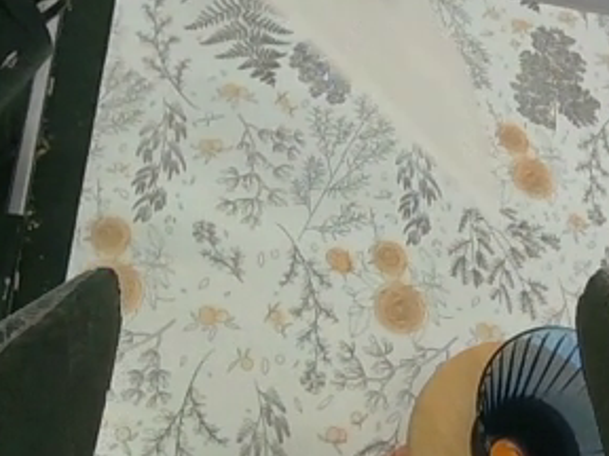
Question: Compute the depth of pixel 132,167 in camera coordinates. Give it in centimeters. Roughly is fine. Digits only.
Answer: 61

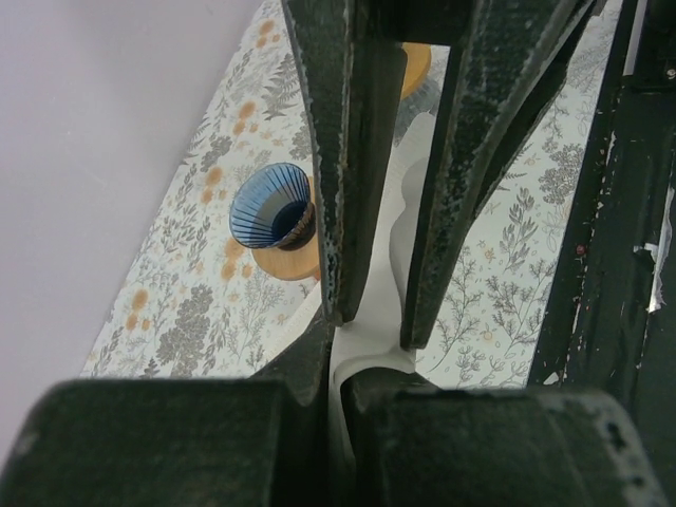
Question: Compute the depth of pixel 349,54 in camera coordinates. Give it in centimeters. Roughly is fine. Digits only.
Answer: 6

